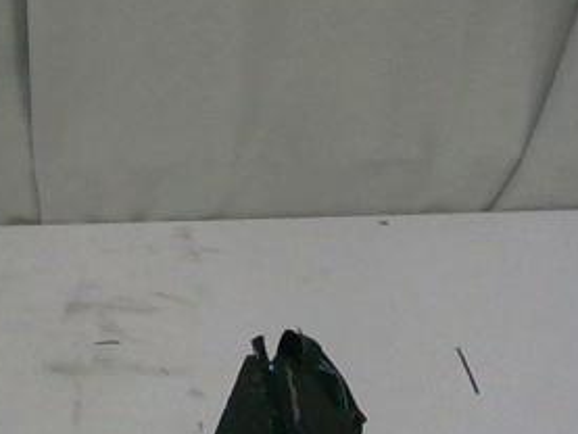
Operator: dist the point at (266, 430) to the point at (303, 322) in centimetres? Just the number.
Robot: 45.7
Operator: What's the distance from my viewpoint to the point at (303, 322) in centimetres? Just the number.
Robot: 53.9
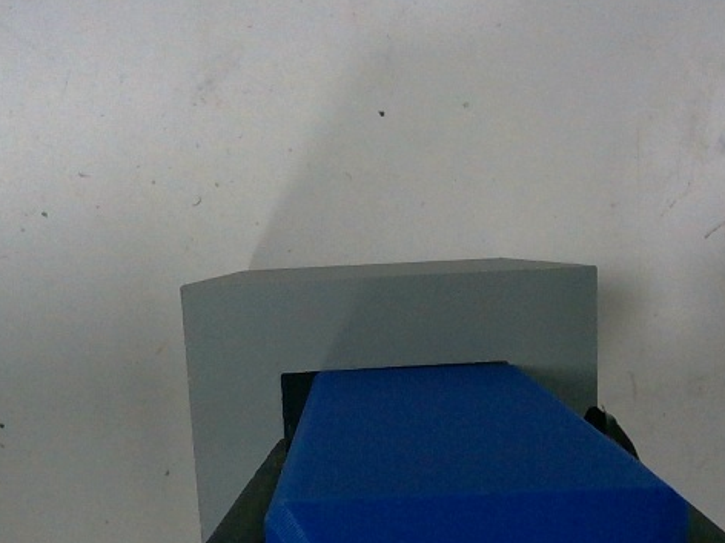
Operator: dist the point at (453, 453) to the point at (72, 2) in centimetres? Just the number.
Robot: 19.5
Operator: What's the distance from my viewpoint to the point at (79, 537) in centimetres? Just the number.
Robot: 20.6
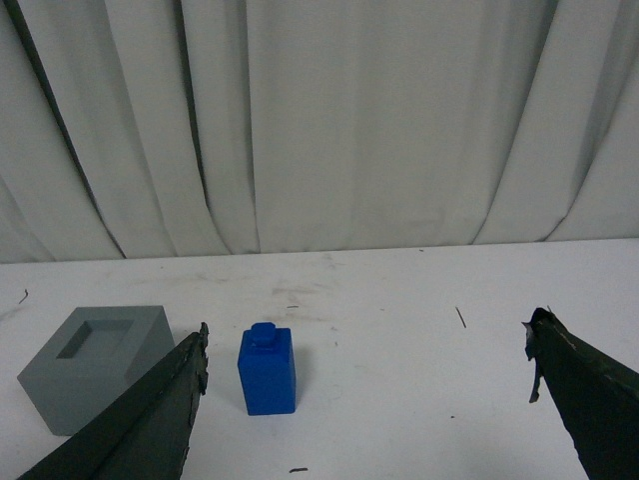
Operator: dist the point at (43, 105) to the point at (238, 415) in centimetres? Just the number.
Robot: 43.7
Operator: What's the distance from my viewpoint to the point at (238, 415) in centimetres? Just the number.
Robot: 38.3
